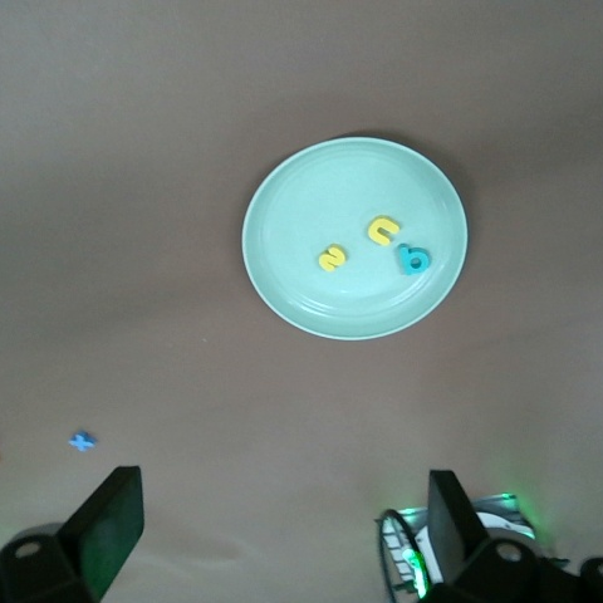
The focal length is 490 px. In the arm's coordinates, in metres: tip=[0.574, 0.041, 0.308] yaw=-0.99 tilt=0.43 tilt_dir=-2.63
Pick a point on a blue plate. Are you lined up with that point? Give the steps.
Blue plate: at (320, 200)
Where the gripper would land: (317, 190)
Error right in the image ≈ 0.003 m
Error up in the image ≈ -0.009 m
Image right, in the arm's axes = (cos(yaw), sin(yaw)) = (cos(-0.99), sin(-0.99)) = (0.549, -0.836)
Image up, in the arm's axes = (-sin(yaw), cos(yaw)) = (0.836, 0.549)
Move = error right × image right + error up × image up = 0.003 × (0.549, -0.836) + (-0.009) × (0.836, 0.549) = (-0.006, -0.007) m
Goal = tip + move = (0.574, 0.041) + (-0.006, -0.007) = (0.568, 0.034) m
Distance to move = √((-0.006)² + (-0.007)²) = 0.009 m
Lined up (within 0.02 m)? 0.009 < 0.02, so yes
